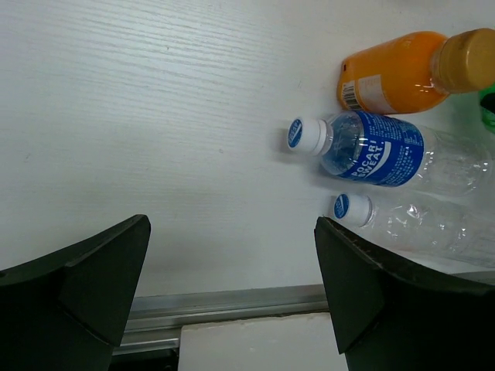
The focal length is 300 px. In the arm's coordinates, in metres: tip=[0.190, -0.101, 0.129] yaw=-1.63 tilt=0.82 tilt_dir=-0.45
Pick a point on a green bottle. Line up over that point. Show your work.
Green bottle: at (485, 97)
Going straight down, the gripper lands at: (184, 189)
Error right in the picture ≈ 0.298 m
Error up in the picture ≈ 0.085 m
Picture right, in the arm's axes = (cos(yaw), sin(yaw)) = (cos(-1.63), sin(-1.63)) = (-0.059, -0.998)
Picture up, in the arm's axes = (-sin(yaw), cos(yaw)) = (0.998, -0.059)
Move = error right × picture right + error up × picture up = 0.298 × (-0.059, -0.998) + 0.085 × (0.998, -0.059) = (0.067, -0.302) m
Goal = tip + move = (0.190, -0.101) + (0.067, -0.302) = (0.257, -0.403) m
Length of the move = √(0.067² + (-0.302)²) = 0.309 m
Lined up already (within 0.02 m)? 0.309 ≥ 0.02, so no
